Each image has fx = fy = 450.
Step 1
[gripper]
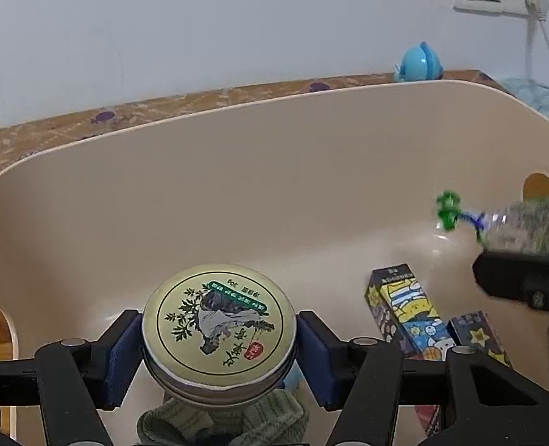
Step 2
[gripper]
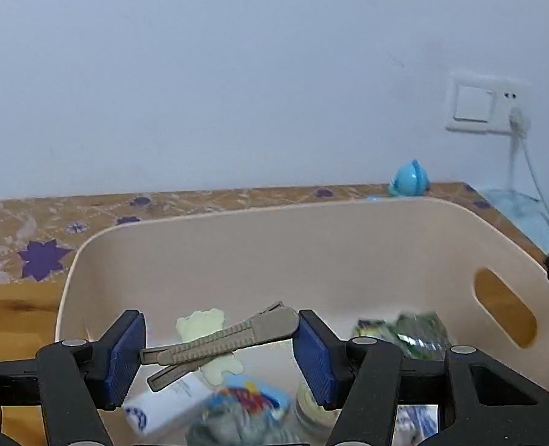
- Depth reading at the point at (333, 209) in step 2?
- 326 millimeters.
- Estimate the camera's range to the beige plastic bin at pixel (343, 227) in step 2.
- 335 millimeters.
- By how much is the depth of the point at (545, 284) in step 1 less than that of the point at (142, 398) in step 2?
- 168 millimeters.
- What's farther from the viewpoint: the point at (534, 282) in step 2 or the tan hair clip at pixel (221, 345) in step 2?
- The point at (534, 282) in step 2.
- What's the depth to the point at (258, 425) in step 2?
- 263 millimeters.
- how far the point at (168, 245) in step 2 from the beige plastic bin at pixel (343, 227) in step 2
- 127 millimeters.
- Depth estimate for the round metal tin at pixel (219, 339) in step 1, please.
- 130 millimeters.
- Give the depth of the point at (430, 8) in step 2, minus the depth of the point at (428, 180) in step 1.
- 285 millimeters.
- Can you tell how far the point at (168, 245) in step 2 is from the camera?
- 296 millimeters.
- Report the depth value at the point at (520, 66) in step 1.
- 591 millimeters.
